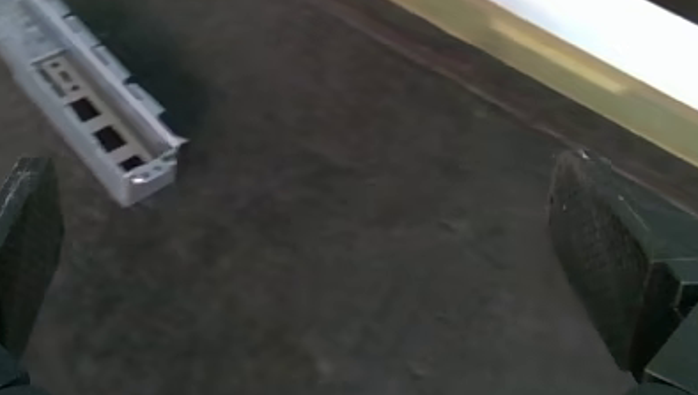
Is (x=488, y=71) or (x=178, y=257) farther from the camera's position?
(x=488, y=71)

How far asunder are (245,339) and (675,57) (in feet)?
1.239

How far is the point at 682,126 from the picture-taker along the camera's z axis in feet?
1.375

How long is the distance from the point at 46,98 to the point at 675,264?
27.2 centimetres

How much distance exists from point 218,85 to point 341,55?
0.069 m

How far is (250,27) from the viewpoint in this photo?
39.2cm

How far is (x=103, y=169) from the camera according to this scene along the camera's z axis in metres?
0.312

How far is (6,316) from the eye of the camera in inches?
4.66

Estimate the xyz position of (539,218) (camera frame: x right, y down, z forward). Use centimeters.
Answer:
(8.5, 0.9, 36.4)

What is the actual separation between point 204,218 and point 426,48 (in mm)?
162

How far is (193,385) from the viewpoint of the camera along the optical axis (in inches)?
10.97

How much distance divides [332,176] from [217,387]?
0.366 ft

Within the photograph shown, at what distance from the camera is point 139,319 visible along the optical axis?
0.288 m

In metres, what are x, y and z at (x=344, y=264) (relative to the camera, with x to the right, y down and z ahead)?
(-0.003, 0.027, 0.324)

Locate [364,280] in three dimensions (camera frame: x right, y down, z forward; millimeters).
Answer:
(5, 34, 321)

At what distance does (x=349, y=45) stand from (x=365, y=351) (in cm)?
17.0

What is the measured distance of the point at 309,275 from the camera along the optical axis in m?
0.316

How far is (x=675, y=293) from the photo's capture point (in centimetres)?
12.3

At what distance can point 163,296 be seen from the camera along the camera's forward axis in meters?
0.295

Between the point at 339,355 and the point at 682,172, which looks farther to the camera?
the point at 682,172
